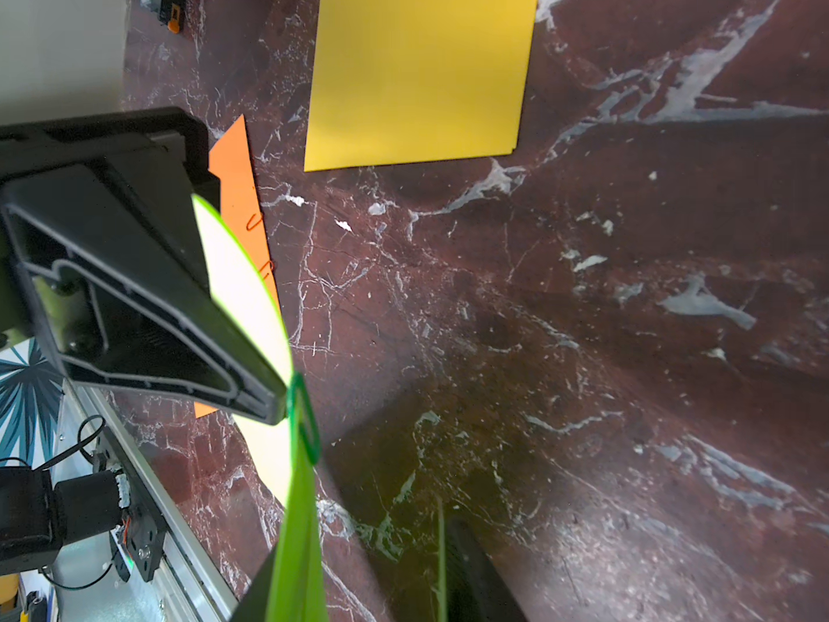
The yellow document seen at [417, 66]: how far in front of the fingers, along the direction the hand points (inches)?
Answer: 7.4 in.
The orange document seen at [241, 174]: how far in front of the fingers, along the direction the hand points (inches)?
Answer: 10.8 in.
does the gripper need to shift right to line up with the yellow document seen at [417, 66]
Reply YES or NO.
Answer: YES.
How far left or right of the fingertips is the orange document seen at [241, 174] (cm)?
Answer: Left: 11.0 cm.
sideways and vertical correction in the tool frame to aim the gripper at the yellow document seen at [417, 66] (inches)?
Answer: Right: 0.9 in; up: 4.2 in.
